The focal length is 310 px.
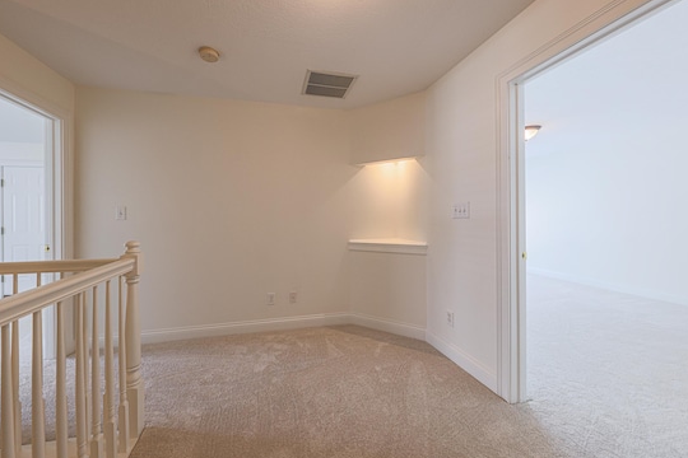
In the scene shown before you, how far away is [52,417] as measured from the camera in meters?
1.78

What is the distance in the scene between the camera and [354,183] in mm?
3270

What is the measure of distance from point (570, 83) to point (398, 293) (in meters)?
2.45

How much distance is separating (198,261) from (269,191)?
36.5 inches

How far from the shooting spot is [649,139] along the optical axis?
4.39 metres

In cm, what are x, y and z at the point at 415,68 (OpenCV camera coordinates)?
(54, -123, 240)

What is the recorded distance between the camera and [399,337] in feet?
9.73

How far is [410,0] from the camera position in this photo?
1.64 meters

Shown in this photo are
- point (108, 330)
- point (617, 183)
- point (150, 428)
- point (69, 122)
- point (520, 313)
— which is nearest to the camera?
point (108, 330)

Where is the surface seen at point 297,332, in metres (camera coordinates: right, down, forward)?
(-0.46, 0.98, 3.01)

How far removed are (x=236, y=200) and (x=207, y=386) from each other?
1.58 meters

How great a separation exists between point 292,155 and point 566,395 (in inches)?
109

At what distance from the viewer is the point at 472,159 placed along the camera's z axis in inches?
88.5

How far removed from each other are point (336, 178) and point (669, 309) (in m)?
4.17

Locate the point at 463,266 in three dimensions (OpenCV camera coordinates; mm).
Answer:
(863, 271, 2387)

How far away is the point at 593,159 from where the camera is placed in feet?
17.0

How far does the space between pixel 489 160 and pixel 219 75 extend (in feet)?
6.88

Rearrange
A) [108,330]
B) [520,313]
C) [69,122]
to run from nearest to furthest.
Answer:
[108,330]
[520,313]
[69,122]

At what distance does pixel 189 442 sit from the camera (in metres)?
1.58

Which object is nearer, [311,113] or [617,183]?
[311,113]

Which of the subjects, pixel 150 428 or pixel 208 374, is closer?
pixel 150 428

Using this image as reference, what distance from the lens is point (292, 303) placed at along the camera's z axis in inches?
123

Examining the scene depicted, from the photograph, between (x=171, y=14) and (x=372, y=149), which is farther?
(x=372, y=149)
